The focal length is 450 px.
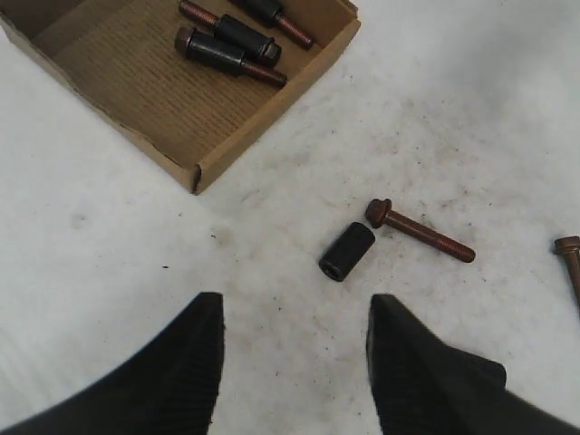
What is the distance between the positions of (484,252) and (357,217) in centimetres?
8.8

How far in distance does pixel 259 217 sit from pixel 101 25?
16.1cm

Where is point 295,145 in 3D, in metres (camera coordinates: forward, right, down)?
(0.290, 0.003, -0.034)

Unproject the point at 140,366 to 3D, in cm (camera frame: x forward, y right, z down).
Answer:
(7.9, -2.6, 3.0)

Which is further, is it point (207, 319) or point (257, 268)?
point (257, 268)

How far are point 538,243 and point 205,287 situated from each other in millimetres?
223

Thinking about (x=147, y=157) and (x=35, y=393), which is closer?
(x=35, y=393)

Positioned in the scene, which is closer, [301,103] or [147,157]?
[147,157]

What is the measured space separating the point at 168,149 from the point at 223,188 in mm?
40

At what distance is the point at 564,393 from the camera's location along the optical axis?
0.882 feet

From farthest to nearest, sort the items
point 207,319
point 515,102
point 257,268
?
point 515,102
point 257,268
point 207,319

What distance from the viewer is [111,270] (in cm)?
23.7

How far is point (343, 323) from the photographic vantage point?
0.25 metres

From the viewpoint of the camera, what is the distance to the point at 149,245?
0.25 metres

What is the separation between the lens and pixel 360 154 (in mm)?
298

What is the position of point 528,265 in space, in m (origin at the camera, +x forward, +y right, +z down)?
(0.296, 0.156, 0.044)

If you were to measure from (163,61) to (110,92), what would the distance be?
40 mm

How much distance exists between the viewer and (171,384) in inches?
2.97

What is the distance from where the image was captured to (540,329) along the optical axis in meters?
0.28

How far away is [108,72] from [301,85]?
0.390 feet

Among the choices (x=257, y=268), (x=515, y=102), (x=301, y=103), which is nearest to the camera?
(x=257, y=268)

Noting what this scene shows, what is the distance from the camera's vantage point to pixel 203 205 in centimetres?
26.1

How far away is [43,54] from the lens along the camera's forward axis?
24.5 cm
